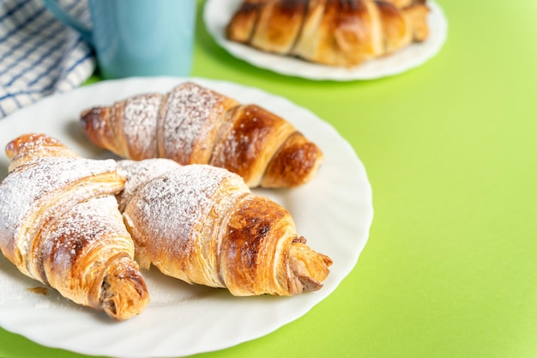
Query: how long the croissant located at (206, 136) in real life
Tell me briefly.
Result: About 135 mm.
Query: Could you estimate how far the croissant located at (206, 136) is from the camera? Tell me briefly.
Result: 554 mm.
